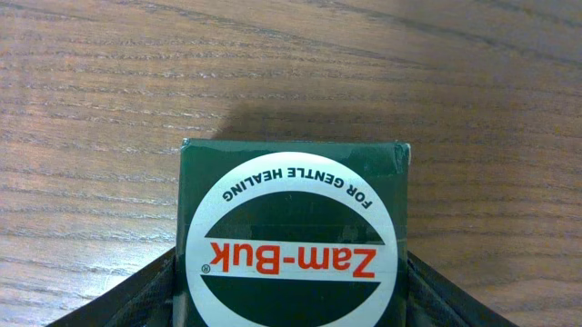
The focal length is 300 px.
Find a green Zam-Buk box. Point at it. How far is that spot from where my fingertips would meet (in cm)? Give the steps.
Where the fingertips would meet: pixel (287, 270), depth ≈ 9.5 cm
Green Zam-Buk box: pixel (292, 245), depth ≈ 7.7 cm
Forward = object depth - fingertip depth = 7.7 - 9.5 = -1.8 cm
Right of the fingertips ≈ 0.1 cm
Down from the fingertips ≈ -1.3 cm
Straight-line distance = sqrt(forward^2 + right^2 + down^2) = sqrt((-1.8)^2 + 0.1^2 + (-1.3)^2) = 2.2 cm
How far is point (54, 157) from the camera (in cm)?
10.7
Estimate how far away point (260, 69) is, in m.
0.11
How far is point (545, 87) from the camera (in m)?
0.11
